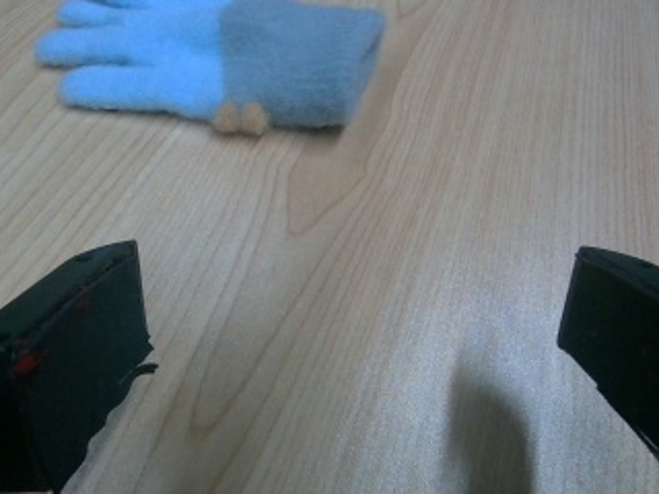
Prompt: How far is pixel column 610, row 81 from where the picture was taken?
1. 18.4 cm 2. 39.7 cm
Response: 1

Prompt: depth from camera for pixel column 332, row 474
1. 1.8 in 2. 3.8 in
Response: 2

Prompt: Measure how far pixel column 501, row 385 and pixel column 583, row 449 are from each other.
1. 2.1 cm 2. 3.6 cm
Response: 1

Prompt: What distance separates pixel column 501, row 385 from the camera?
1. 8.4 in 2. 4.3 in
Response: 2

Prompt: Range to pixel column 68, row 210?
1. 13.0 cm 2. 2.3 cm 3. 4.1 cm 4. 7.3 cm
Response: 1

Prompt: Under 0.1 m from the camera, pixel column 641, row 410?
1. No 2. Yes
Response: 2

